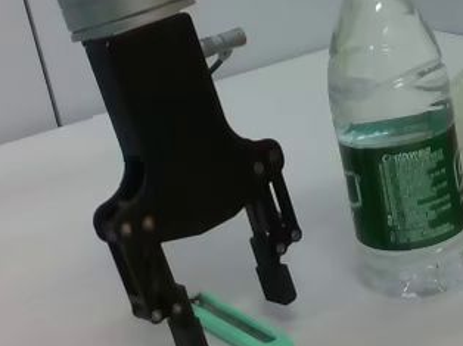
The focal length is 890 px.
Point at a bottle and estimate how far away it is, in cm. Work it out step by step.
Position in the image: (390, 81)
Edge pixels: (335, 125), (452, 108)
Apparent span = √((452 − 335)² + (125 − 108)²) = 118 px
Actual span ≈ 5.7 cm
Distance from the camera = focal length × actual span / apparent span = 890 × 5.7 / 118 = 43.0 cm
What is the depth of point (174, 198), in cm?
37.0
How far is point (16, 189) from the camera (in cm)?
72.4
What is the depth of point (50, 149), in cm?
81.7
